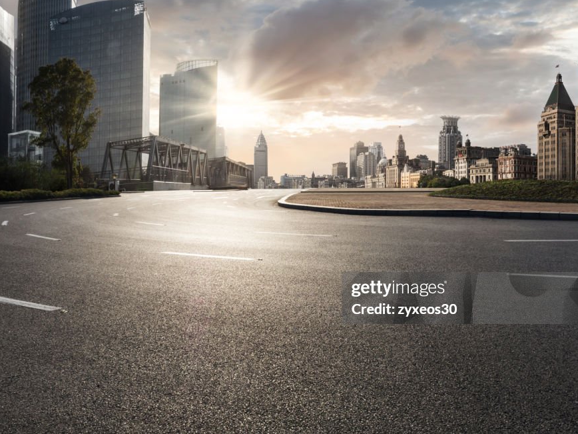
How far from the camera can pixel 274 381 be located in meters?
3.07

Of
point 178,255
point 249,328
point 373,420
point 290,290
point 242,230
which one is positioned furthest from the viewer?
point 242,230

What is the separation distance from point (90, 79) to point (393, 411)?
51.0 meters

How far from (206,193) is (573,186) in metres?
38.5

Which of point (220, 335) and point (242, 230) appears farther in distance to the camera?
point (242, 230)

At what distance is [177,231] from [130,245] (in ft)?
10.8

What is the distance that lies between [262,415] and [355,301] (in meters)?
2.73

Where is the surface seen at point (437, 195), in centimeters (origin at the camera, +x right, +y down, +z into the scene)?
(1037, -148, 3278)

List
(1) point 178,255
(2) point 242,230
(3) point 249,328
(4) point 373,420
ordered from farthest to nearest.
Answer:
1. (2) point 242,230
2. (1) point 178,255
3. (3) point 249,328
4. (4) point 373,420

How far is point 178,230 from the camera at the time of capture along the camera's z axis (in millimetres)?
13157

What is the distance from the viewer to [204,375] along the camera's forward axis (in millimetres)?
3151

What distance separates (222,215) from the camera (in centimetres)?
1928

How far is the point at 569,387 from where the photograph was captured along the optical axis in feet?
9.80

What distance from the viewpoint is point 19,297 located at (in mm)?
5253

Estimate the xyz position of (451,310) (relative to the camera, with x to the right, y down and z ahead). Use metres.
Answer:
(1.67, 0.97, 4.85)

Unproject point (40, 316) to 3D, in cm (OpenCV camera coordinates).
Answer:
(-244, 98, 448)

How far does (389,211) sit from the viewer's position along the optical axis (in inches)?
729

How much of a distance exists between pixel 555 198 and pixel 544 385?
82.5 ft

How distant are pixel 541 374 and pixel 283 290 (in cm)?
303

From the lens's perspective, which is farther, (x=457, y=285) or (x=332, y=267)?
(x=332, y=267)

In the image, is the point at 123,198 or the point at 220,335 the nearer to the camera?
the point at 220,335

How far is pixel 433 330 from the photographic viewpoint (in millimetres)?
4171

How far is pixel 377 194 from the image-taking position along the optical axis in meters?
42.2
